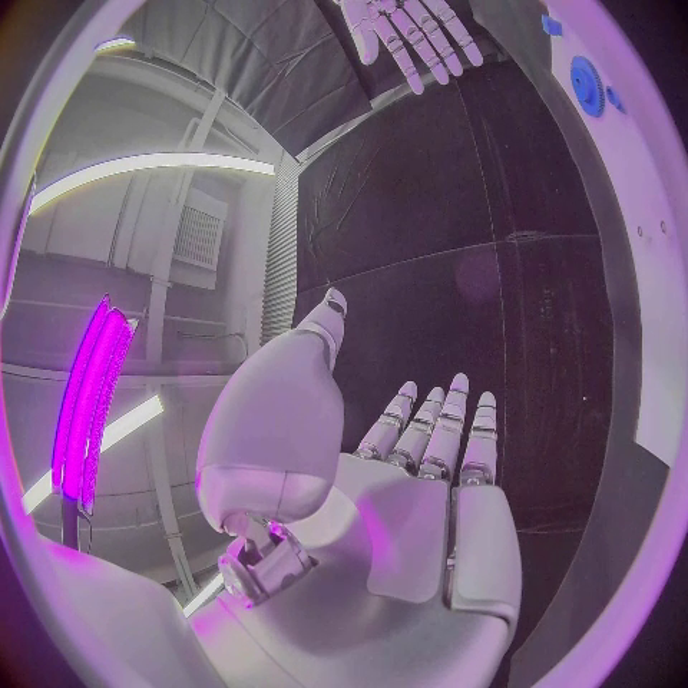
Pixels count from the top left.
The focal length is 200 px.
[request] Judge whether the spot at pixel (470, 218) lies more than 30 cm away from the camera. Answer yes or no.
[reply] yes
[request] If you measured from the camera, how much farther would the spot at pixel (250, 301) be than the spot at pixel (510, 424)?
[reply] about 130.2 cm
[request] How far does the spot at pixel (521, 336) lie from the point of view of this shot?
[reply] about 44.3 cm
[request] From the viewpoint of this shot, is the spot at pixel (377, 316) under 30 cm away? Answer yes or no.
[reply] no
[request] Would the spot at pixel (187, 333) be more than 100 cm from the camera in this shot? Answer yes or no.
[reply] yes
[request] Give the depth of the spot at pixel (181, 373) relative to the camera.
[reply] about 151.7 cm
